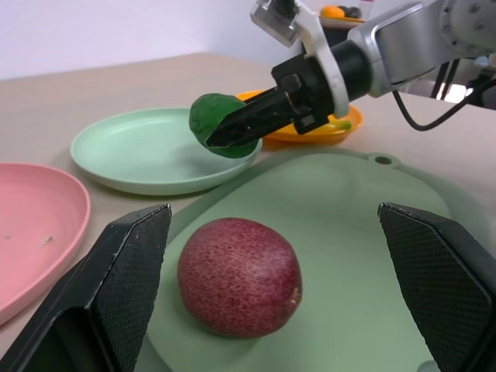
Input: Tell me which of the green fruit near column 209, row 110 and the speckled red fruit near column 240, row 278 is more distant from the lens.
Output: green fruit
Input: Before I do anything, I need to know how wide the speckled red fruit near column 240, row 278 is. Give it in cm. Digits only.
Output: 5.9
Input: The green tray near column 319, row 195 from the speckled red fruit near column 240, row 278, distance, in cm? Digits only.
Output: 16.4
